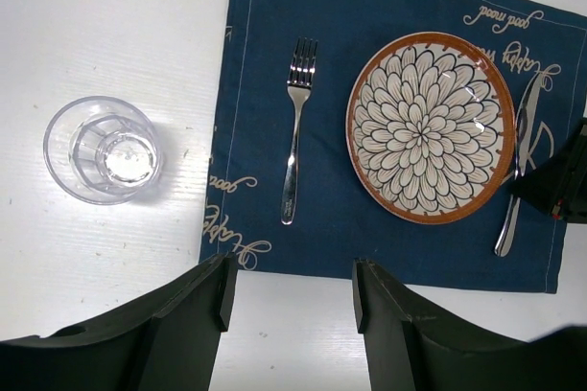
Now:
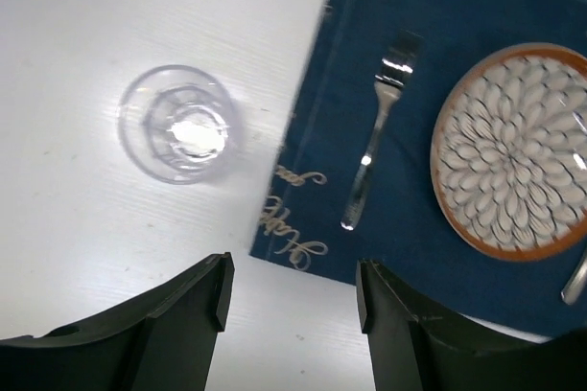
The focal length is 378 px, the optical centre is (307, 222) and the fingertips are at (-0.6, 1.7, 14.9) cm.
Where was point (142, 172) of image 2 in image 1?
[79, 204]
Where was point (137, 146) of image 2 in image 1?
[69, 179]
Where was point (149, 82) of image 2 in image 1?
[68, 117]
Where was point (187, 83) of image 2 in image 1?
[108, 113]
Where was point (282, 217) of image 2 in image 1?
[223, 223]
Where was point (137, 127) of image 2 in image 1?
[67, 163]
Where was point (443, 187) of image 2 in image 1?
[365, 170]
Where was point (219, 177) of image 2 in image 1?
[156, 197]
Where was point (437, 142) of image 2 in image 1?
[351, 131]
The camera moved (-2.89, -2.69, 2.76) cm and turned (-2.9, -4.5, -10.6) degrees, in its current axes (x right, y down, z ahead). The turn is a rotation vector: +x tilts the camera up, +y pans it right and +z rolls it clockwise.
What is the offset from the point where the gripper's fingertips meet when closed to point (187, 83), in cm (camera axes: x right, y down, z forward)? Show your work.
Match in image 1: (108, 113)
Lens distortion: small, but there's too little parallax to triangulate reliably
Depth by eye ≈ 29.2 cm
Right of the camera = (x - centre x) × depth / focal length = (187 - 307) × 29.2 / 378 = -9.3 cm
Down from the camera = (y - centre y) × depth / focal length = (83 - 222) × 29.2 / 378 = -10.7 cm
From the fingertips = (right, down, depth) - fingertips = (-9.3, -10.7, 29.2) - (-0.6, 1.7, 14.9) = (-8.7, -12.4, 14.3) cm
Between the fingers? no
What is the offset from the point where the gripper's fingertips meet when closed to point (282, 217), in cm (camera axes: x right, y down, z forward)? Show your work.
Match in image 1: (223, 223)
Lens distortion: small
Without the rotation = (223, 223) rotated by (2.9, 4.5, 10.6) degrees = (256, 191)
Shift in x = 256 - 282 = -26 px
Pixels from centre = 256 - 307 = -51 px
Depth = (focal length × move right - pixels from centre × move ahead) / shift = (378 × (-2.89) - (-51) × 2.76) / (-26) = (-1092.42 - (-140.76)) / (-26) = -951.66 / (-26) = 36.6 cm
Right of the camera = (x - centre x) × depth / focal length = (282 - 307) × 36.6 / 378 = -2.4 cm
Down from the camera = (y - centre y) × depth / focal length = (217 - 222) × 36.6 / 378 = -0.5 cm
From the fingertips = (right, down, depth) - fingertips = (-2.4, -0.5, 36.6) - (-0.6, 1.7, 14.9) = (-1.8, -2.2, 21.7) cm
Between the fingers? no
